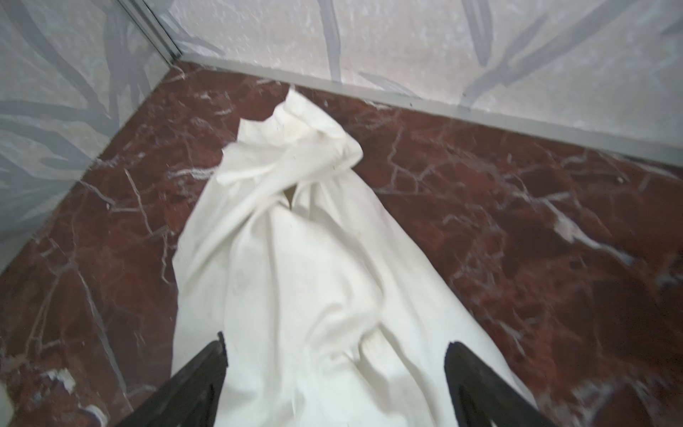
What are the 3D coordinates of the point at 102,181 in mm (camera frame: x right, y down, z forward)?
(-377, -52, 393)

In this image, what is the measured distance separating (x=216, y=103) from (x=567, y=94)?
49.5cm

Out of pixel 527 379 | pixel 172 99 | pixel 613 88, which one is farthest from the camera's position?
pixel 172 99

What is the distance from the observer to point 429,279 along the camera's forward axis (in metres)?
0.249

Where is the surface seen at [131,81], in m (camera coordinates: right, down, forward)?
(-0.409, -0.255, 0.488)

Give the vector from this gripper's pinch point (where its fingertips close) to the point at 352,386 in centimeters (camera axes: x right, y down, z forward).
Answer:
(1.9, 10.1, 13.2)

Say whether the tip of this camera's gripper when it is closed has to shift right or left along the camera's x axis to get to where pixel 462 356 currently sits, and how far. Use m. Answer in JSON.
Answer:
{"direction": "right", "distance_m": 0.045}

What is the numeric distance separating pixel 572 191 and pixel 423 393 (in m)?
0.251

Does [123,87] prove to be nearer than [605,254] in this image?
No

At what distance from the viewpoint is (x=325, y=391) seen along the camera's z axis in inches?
9.02

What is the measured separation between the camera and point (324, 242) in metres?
0.271

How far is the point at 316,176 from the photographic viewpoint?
286 mm

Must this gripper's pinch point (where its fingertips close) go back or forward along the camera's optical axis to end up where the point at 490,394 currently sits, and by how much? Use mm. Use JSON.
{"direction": "back", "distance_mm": 27}

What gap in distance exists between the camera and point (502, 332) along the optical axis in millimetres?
223

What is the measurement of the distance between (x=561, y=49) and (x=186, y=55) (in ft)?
2.061

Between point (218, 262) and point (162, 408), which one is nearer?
point (162, 408)

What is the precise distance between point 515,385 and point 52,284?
1.846 feet

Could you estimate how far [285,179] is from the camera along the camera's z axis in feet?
0.898

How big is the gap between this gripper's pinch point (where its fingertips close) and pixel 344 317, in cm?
16.4

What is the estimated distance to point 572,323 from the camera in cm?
21.6

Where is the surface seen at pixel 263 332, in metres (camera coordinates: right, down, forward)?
(-0.070, 0.110, 0.240)

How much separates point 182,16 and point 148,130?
0.207 meters

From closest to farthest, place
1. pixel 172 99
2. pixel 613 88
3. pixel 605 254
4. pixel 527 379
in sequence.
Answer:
1. pixel 527 379
2. pixel 605 254
3. pixel 613 88
4. pixel 172 99

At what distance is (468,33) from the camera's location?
27.3cm

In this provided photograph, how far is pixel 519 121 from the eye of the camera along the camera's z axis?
0.313 metres

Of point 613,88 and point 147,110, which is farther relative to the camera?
point 147,110

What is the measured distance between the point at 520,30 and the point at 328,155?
23.4cm
